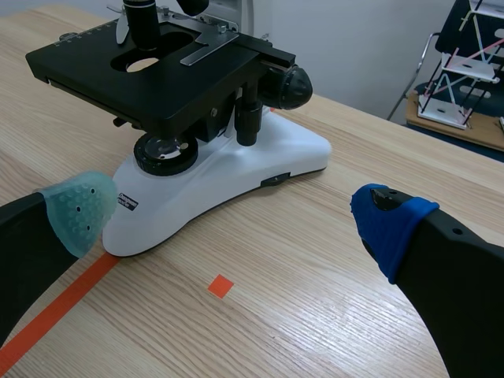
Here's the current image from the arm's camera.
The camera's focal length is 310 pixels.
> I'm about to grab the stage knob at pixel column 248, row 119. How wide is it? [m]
About 0.025 m.
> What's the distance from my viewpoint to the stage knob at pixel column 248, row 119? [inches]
It's 11.7 in away.
